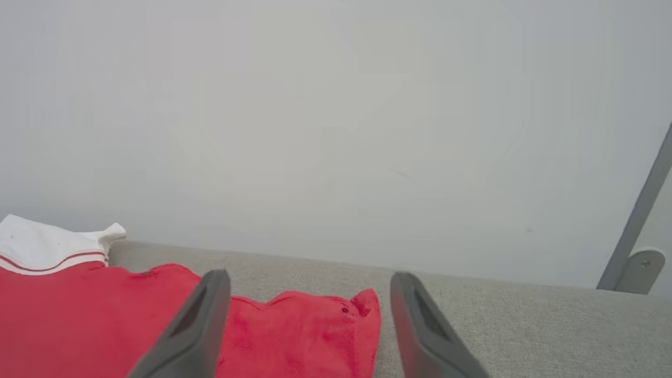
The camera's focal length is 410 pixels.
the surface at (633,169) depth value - 17 inches
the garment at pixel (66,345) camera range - 11 inches
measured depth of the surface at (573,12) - 14 inches
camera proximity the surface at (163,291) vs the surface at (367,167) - The surface at (163,291)
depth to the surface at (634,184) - 17 inches
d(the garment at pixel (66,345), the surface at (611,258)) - 22 inches
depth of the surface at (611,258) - 19 inches
